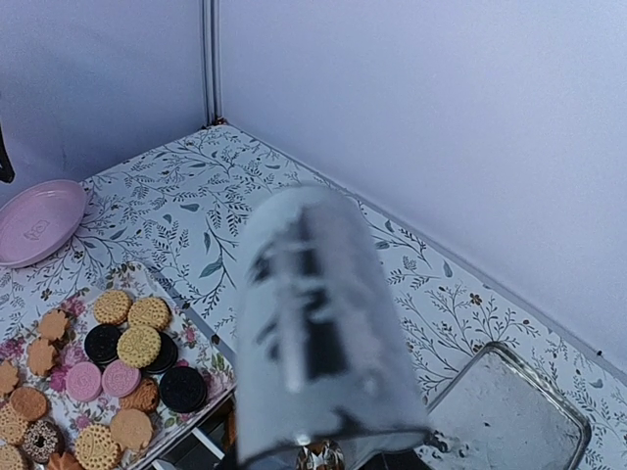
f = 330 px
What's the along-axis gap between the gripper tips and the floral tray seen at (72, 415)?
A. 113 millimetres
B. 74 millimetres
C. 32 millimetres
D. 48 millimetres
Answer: B
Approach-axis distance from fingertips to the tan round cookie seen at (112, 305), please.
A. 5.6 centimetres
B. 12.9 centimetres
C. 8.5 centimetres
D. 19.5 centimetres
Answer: D
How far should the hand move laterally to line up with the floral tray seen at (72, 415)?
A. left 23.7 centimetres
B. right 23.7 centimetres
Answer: A
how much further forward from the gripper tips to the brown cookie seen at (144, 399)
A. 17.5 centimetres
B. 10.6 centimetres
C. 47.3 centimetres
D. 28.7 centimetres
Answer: B
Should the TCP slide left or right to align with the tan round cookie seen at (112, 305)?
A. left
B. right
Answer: A
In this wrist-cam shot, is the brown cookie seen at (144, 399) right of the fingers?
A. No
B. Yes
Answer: A
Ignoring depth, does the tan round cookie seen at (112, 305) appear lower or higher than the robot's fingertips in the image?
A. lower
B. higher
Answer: B
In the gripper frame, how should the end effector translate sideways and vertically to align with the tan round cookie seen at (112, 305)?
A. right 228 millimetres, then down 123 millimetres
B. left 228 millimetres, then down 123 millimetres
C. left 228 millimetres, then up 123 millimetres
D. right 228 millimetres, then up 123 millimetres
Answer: B
